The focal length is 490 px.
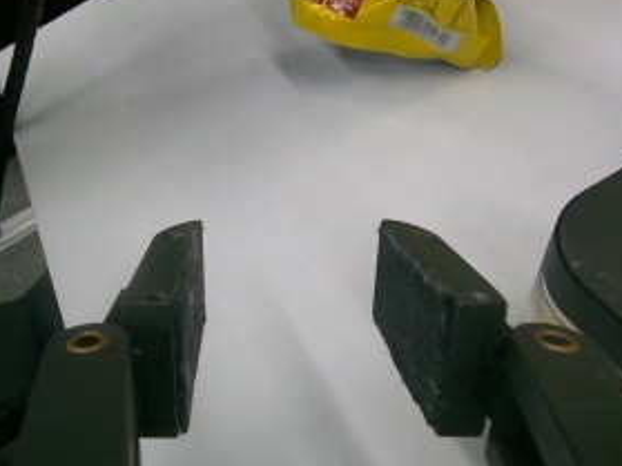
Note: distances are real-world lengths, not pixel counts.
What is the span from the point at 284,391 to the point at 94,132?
208 mm

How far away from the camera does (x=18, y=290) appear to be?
1080 mm

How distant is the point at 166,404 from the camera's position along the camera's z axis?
0.241ft

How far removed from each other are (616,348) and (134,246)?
0.202 metres

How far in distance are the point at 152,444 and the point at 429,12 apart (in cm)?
21.5

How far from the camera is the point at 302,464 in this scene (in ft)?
0.556

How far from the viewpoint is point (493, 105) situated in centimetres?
24.2

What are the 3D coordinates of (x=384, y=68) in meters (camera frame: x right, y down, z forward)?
(0.039, -0.090, 0.272)

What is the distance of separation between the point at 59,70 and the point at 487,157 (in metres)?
0.303

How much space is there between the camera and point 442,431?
0.082 meters

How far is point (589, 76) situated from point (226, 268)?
0.190 metres

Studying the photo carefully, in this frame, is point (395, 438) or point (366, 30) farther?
point (366, 30)

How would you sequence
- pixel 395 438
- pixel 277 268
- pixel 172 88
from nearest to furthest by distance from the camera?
1. pixel 395 438
2. pixel 277 268
3. pixel 172 88

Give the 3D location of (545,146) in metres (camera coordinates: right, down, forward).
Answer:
(0.101, -0.038, 0.223)

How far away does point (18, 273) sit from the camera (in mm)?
1108

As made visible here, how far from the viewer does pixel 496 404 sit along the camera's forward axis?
0.075m

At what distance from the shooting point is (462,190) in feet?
0.717

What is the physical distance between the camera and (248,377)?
19.0 centimetres

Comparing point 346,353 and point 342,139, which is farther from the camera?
point 342,139

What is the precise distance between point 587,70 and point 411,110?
8.0 centimetres

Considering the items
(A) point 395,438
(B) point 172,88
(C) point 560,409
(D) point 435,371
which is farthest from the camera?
(B) point 172,88

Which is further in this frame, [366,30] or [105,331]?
[366,30]

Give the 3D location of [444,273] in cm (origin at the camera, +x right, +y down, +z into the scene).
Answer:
(2.2, 0.7, 8.4)
